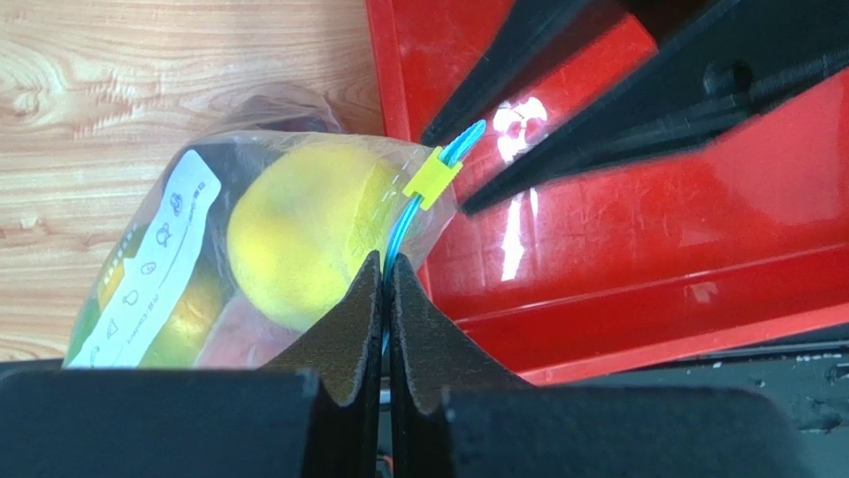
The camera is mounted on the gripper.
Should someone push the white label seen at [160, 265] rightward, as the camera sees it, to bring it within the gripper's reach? Yes.
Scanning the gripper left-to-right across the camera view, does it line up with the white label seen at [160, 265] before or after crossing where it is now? Before.
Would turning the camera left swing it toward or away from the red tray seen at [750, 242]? Away from.
